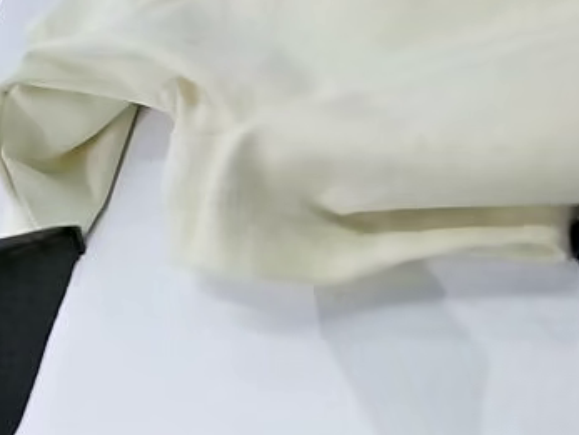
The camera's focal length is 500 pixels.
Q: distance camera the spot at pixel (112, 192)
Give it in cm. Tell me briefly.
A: The spot at pixel (112, 192) has a depth from the camera of 27.8cm.
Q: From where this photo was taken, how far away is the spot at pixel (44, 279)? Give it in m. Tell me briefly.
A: Measured from the camera, the spot at pixel (44, 279) is 0.096m away.
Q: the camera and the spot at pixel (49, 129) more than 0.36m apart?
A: No
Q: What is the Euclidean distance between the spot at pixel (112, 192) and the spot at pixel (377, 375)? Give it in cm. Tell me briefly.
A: The 3D distance between the spot at pixel (112, 192) and the spot at pixel (377, 375) comes to 19.4cm.
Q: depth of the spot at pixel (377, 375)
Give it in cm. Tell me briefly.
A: The spot at pixel (377, 375) appears at a camera distance of 13.1cm.
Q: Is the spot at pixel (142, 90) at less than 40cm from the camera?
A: Yes
